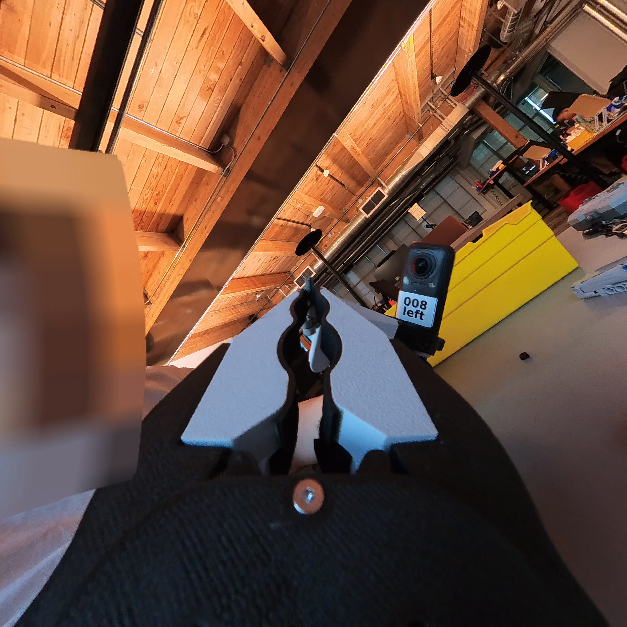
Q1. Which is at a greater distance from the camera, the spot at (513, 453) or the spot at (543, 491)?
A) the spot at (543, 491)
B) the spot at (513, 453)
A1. B)

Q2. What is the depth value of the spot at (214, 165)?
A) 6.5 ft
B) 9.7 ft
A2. B)

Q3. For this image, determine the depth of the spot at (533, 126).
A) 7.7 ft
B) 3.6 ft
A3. A)

